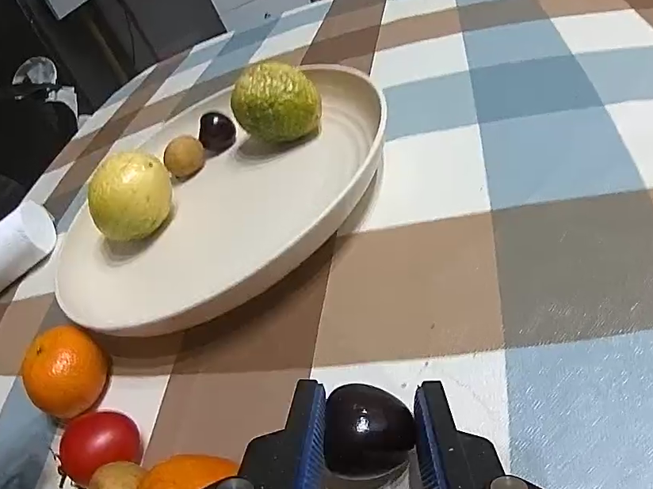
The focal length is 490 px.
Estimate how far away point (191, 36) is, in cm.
201.1
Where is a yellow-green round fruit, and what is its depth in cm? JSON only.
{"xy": [276, 102], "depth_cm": 23.9}
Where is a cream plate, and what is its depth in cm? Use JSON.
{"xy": [258, 209], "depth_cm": 23.6}
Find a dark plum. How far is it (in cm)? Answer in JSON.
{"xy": [368, 434], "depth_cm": 11.6}
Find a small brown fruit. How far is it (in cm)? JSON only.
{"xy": [184, 155], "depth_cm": 27.0}
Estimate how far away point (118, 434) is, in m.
0.151
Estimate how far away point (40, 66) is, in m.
0.877
